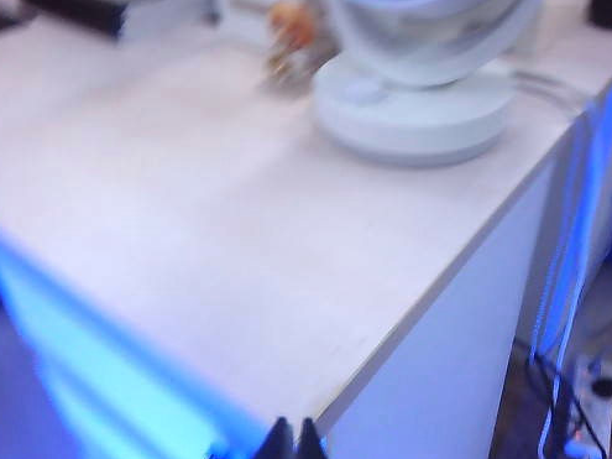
Query: What's the camera depth reading for the surface at (x=333, y=426)?
Result: 36.2 centimeters
Query: Note to self: check how much farther the surface at (x=123, y=83) is from the camera than the surface at (x=378, y=345).
Result: 34.8 centimeters
Query: Which is nearer in depth, the surface at (x=501, y=379) or the surface at (x=306, y=17)?
Result: the surface at (x=306, y=17)
Query: I need the actual distance from the surface at (x=501, y=379) to the surface at (x=297, y=318), not the on-screen one.
Result: 52.5 centimeters
Query: What's the straight distance from the surface at (x=333, y=426) over to the surface at (x=378, y=345)?
Result: 5.7 centimeters
Query: What's the 3D distance the surface at (x=402, y=373) to the surface at (x=123, y=83)?
Result: 50.3 centimeters
Query: What's the depth of the surface at (x=297, y=318) in this frame?
Result: 38.9 centimeters
Query: what depth is the surface at (x=402, y=373) at
Result: 44.0 centimeters
